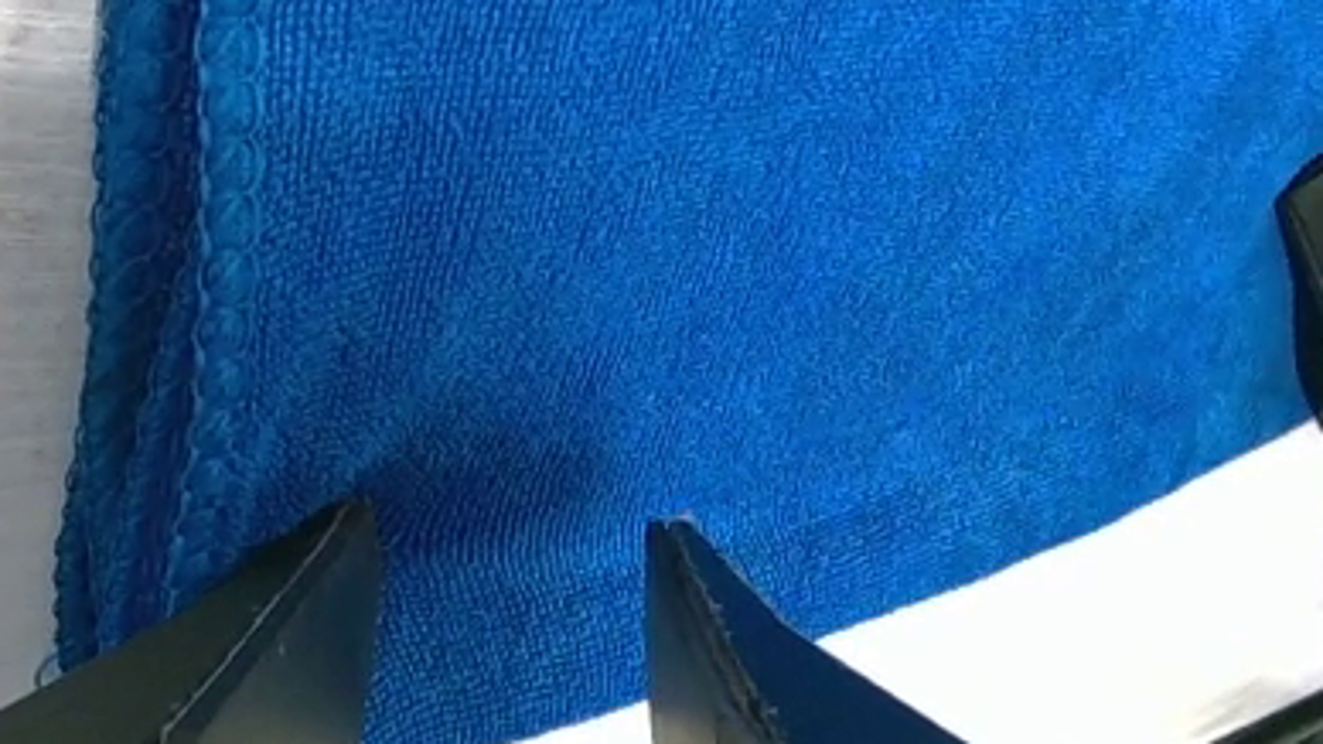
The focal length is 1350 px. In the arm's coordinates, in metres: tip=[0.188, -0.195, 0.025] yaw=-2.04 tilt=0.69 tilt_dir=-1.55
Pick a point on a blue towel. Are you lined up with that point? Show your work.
Blue towel: at (738, 29)
Going straight down, the gripper lands at: (469, 512)
Offset right in the image ~ 0.034 m
Offset up in the image ~ 0.050 m
Image right, in the arm's axes = (cos(yaw), sin(yaw)) = (cos(-2.04), sin(-2.04)) = (-0.452, -0.892)
Image up, in the arm's axes = (-sin(yaw), cos(yaw)) = (0.892, -0.452)
Move = offset right * image right + offset up * image up = 0.034 * (-0.452, -0.892) + 0.050 * (0.892, -0.452) = (0.029, -0.053) m
Goal = tip + move = (0.188, -0.195) + (0.029, -0.053) = (0.217, -0.248) m
Length of the move = sqrt(0.029**2 + (-0.053)**2) = 0.060 m
Lined up (within 0.02 m)? 0.060 >= 0.02, so no
